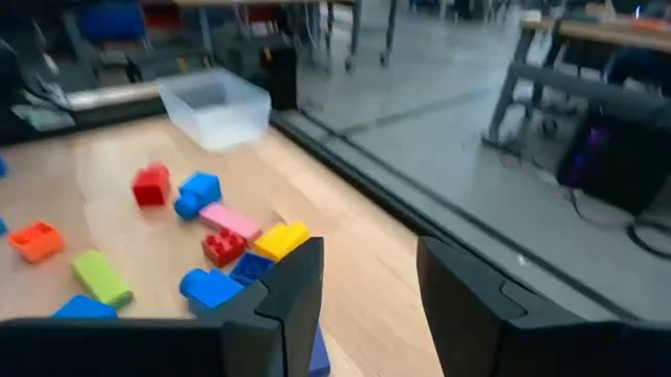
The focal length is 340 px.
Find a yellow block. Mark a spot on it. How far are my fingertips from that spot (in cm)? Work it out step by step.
Where the fingertips would meet: at (370, 248), depth: about 10.9 cm
Yellow block: at (280, 240), depth: about 34.0 cm
Forward = object depth - fingertip depth = 34.0 - 10.9 = 23.1 cm
Right of the fingertips: about -6.7 cm
Down from the fingertips: about 3.1 cm
Distance = sqrt(forward^2 + right^2 + down^2) = sqrt(23.1^2 + (-6.7)^2 + 3.1^2) = 24.3 cm
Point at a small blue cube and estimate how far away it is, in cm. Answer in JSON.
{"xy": [253, 266], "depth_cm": 32.3}
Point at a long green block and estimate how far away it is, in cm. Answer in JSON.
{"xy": [96, 275], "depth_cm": 31.1}
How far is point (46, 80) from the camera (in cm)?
59.1
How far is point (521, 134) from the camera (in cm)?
264.4
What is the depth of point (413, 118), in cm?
275.6
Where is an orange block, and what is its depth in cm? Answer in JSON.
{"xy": [38, 241], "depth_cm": 33.4}
